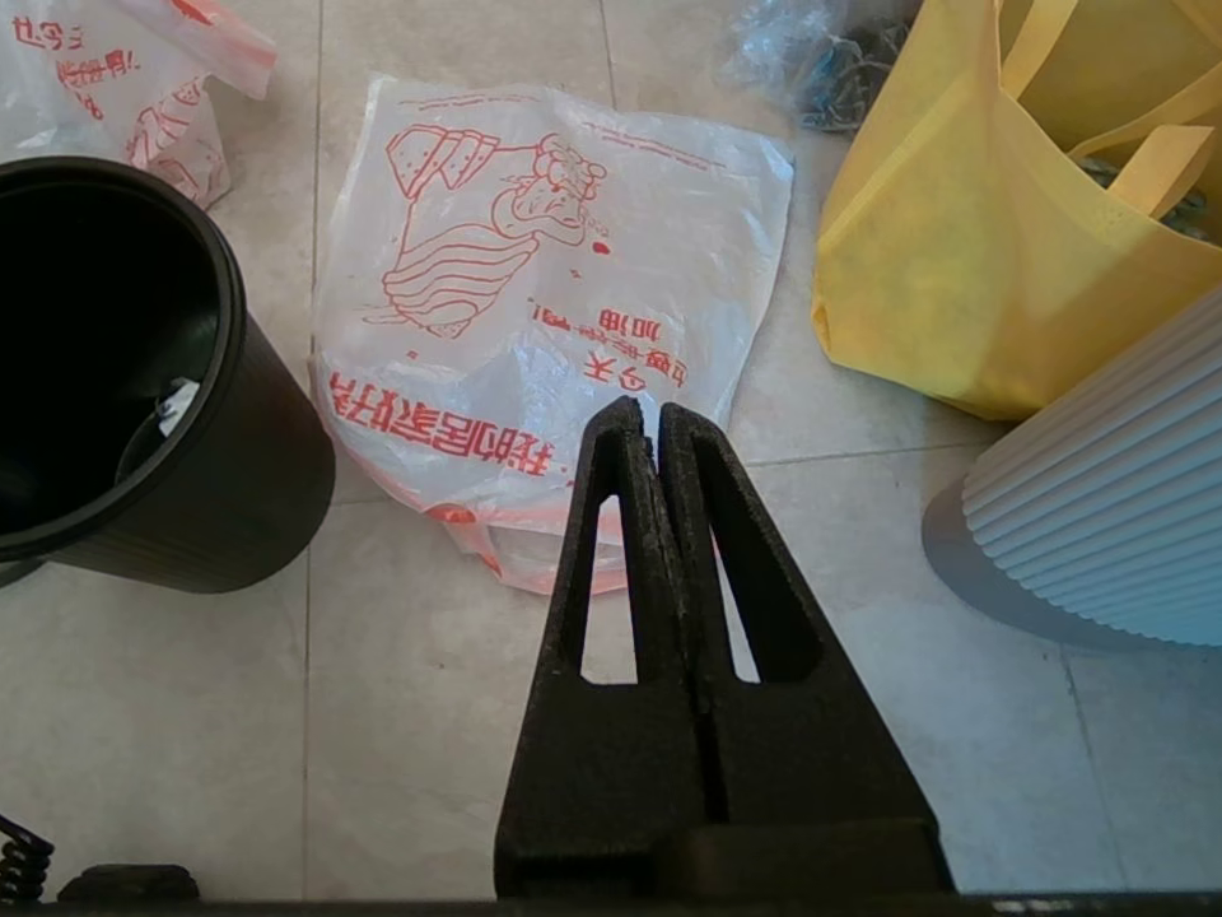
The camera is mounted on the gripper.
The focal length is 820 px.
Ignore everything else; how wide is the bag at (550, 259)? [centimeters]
35.7 cm.
